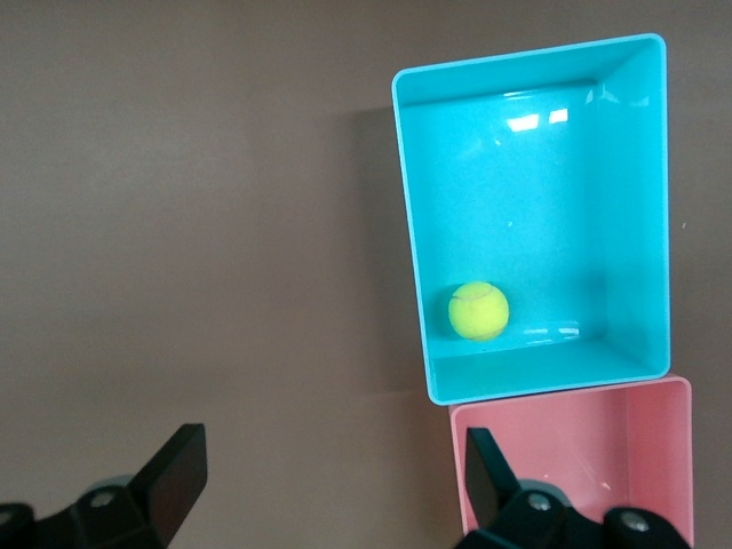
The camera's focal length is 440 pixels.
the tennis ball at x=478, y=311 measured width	6.6 centimetres
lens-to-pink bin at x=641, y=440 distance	52.2 centimetres
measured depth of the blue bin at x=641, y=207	44.3 centimetres
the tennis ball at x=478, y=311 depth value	47.6 centimetres
